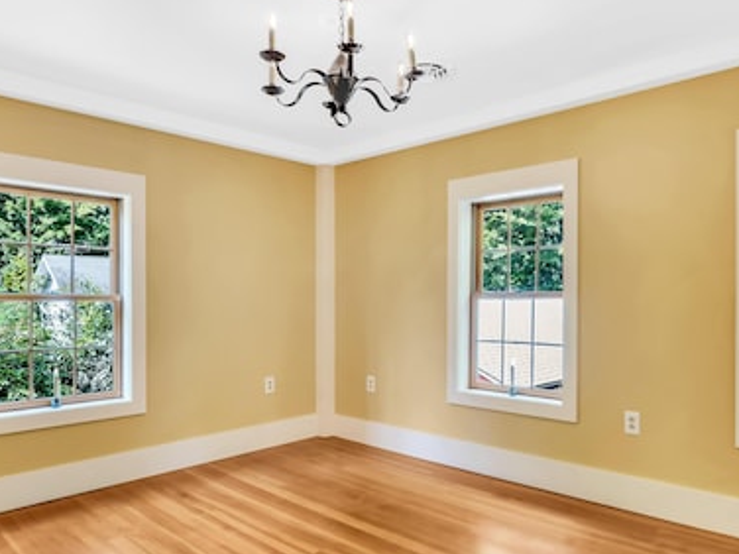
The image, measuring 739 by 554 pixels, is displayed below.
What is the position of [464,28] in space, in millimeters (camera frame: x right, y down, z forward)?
(477, -1208, 2783)

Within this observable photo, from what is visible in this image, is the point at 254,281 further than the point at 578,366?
Yes

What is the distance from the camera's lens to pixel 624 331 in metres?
3.17

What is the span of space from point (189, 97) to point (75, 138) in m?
0.75

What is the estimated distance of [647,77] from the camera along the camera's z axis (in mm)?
3045

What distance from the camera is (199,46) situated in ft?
10.2

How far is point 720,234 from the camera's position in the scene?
2812 millimetres

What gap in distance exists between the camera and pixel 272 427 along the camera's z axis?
186 inches

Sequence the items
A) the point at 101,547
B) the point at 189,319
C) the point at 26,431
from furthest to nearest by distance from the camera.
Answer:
1. the point at 189,319
2. the point at 26,431
3. the point at 101,547

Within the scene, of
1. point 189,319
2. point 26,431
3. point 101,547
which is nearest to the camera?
point 101,547

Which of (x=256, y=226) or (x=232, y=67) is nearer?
(x=232, y=67)

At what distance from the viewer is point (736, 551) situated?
2.54 meters

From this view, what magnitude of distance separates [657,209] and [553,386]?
1301 mm

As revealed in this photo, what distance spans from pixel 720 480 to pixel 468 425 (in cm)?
165

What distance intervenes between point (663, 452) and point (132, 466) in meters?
3.37

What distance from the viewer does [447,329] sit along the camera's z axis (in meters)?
4.13

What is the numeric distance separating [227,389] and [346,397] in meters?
1.01

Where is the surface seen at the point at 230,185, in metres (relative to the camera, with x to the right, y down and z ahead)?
(-1.04, -0.70, 4.57)

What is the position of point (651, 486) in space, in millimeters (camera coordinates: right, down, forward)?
(1590, 1178, 3005)

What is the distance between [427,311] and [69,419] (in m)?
2.45

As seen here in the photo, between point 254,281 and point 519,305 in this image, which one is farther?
point 254,281

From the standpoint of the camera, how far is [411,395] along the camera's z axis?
438cm

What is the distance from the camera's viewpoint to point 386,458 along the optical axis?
428cm
